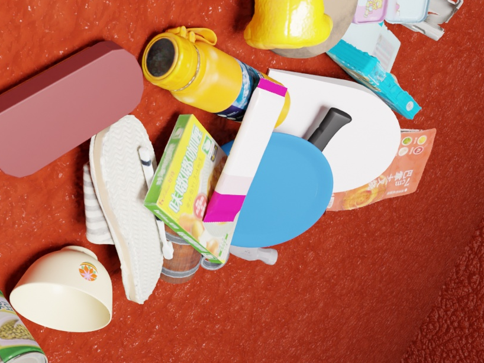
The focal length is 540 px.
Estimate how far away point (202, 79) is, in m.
0.651
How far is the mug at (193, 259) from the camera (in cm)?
79.6
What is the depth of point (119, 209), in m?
0.647
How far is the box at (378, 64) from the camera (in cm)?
91.9
